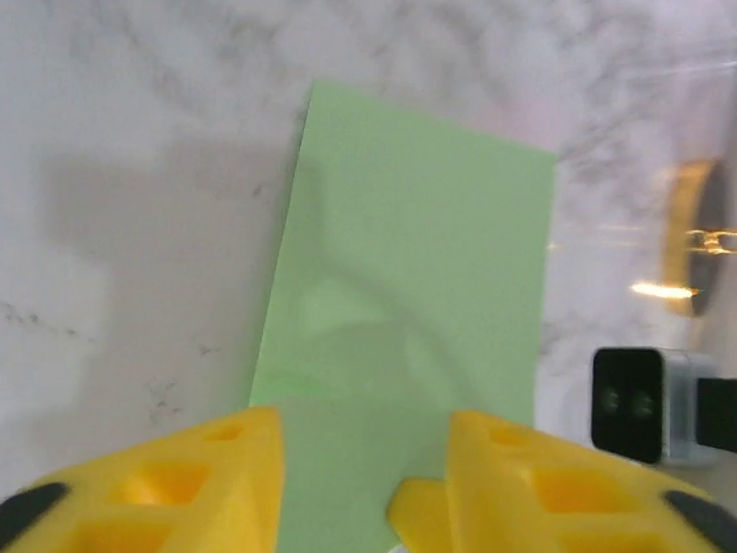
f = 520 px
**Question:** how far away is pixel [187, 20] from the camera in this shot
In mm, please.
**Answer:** Pixel [187, 20] lies at roughly 139 millimeters from the camera.

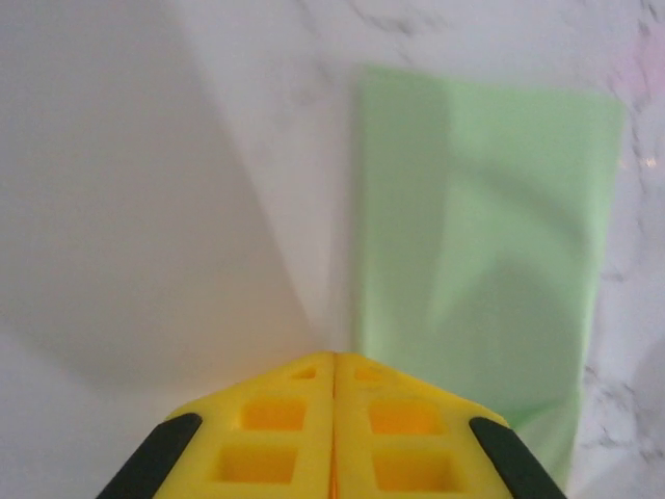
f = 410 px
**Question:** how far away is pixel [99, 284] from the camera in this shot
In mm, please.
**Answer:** Pixel [99, 284] lies at roughly 69 millimeters from the camera.

